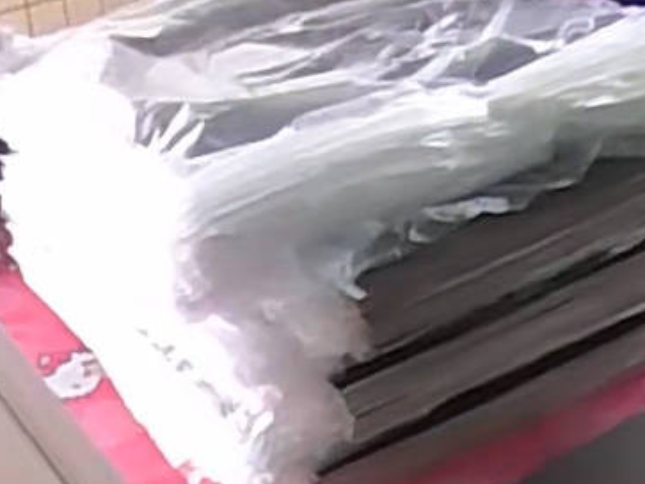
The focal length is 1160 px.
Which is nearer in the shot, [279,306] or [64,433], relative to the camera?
[64,433]

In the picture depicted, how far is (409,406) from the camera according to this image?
0.898 m

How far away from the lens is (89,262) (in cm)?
104.0

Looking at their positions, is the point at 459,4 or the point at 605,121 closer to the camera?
the point at 605,121

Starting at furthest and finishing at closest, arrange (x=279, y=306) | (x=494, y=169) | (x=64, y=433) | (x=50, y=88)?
(x=50, y=88)
(x=494, y=169)
(x=279, y=306)
(x=64, y=433)

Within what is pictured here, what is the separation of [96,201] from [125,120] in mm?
105

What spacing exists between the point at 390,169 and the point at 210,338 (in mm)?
179

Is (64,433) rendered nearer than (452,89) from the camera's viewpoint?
Yes

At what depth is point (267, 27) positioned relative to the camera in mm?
1122

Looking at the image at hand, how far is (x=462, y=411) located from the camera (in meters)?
0.938

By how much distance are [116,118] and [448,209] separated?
0.274m

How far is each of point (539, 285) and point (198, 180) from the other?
0.991 ft

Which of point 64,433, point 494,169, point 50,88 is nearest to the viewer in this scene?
point 64,433

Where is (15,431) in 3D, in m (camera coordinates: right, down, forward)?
(-0.114, 0.070, 0.421)

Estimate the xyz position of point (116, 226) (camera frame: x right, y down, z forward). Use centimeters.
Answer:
(-17.2, -1.3, 96.3)

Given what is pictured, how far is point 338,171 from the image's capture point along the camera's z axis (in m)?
0.839

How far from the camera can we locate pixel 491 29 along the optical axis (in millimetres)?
1091

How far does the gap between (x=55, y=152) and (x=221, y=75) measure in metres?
0.166

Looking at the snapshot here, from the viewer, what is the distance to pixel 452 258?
2.799 ft

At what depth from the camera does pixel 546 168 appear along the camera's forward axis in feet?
3.076

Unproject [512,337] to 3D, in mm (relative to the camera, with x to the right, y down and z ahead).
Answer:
(151, 77, 950)

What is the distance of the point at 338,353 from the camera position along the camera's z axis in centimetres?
83.9

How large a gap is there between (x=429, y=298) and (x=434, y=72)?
21.9cm
